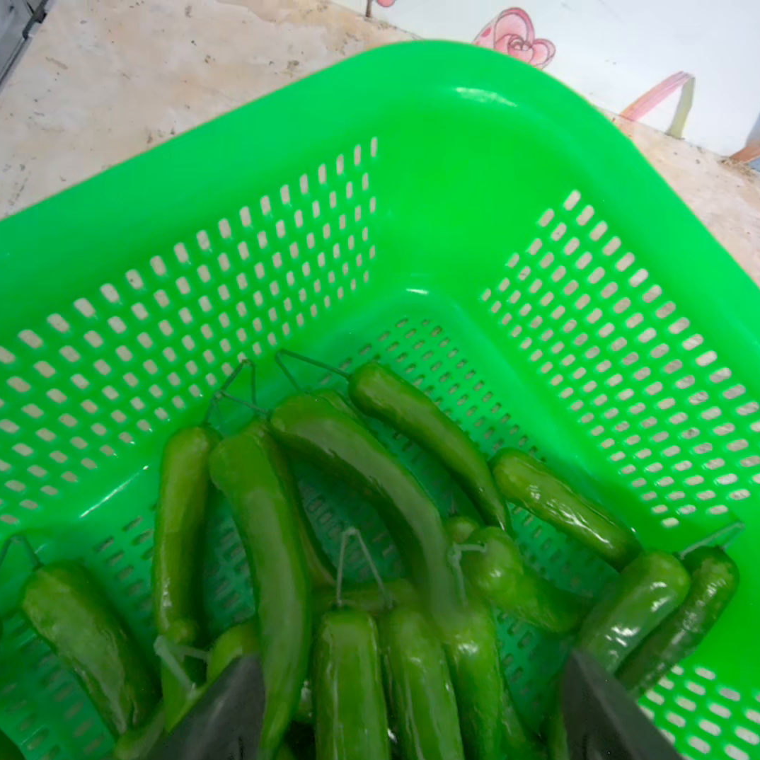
**How far in the gripper's pointing direction does the bright green perforated basket at x=479, y=146 lie beyond the fingertips?**
Approx. 0.129 m

**how to center the jaws on the bright green perforated basket at x=479, y=146? left or right, up or down, how much**
Right by 0.022 m and up by 0.091 m

